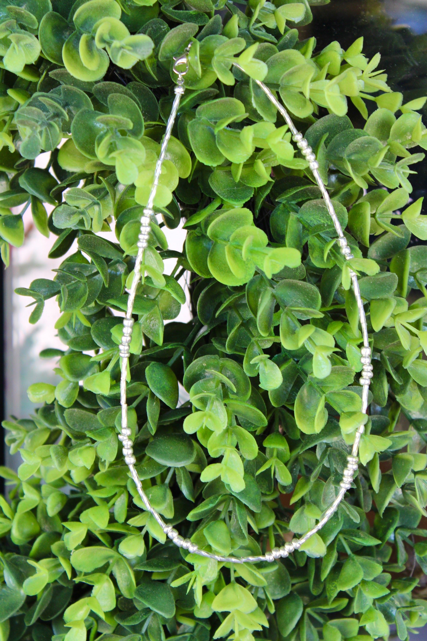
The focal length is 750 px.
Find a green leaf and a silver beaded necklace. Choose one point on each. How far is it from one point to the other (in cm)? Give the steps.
Green leaf: at (171, 450), depth: about 29.8 cm
Silver beaded necklace: at (130, 321), depth: about 28.6 cm
Gap across the image: about 5.3 cm
Depth gap = 29.8 - 28.6 = 1.2 cm
Total distance = sqrt(gap across the image^2 + depth gap^2) = sqrt(5.3^2 + 1.2^2) = 5.4 cm
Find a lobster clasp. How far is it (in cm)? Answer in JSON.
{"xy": [181, 64], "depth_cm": 27.3}
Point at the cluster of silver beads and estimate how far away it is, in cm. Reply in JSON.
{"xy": [127, 445], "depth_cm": 29.9}
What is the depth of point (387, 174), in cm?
29.1
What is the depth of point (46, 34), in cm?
27.6
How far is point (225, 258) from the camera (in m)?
0.28
